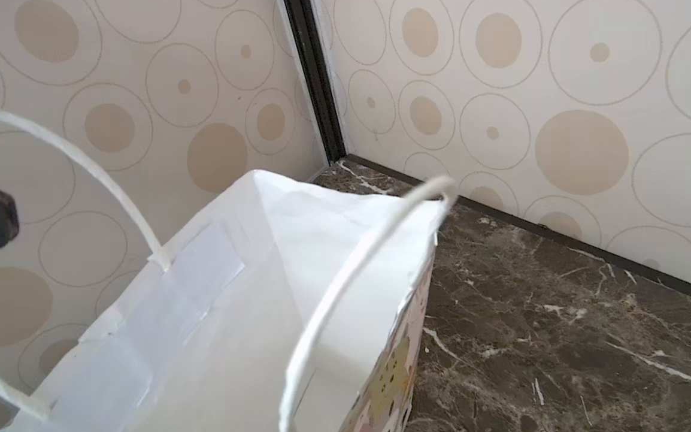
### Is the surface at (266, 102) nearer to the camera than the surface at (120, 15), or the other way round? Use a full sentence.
Of the surface at (120, 15) and the surface at (266, 102), the lower depth value goes to the surface at (120, 15).

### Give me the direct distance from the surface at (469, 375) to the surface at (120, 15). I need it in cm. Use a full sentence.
The surface at (469, 375) and the surface at (120, 15) are 56.9 centimetres apart.

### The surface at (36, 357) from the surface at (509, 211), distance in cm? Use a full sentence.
The direct distance between the surface at (36, 357) and the surface at (509, 211) works out to 70.0 centimetres.

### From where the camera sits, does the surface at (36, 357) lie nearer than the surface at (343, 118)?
yes

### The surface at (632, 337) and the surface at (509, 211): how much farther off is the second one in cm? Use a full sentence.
From the viewpoint, the surface at (509, 211) is farther than the surface at (632, 337) by approximately 19.7 centimetres.

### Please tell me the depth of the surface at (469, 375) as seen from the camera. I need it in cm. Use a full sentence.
In camera coordinates, the surface at (469, 375) has a depth of 40.9 centimetres.

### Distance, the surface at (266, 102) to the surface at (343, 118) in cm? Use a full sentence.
The actual distance between the surface at (266, 102) and the surface at (343, 118) is close to 14.6 centimetres.

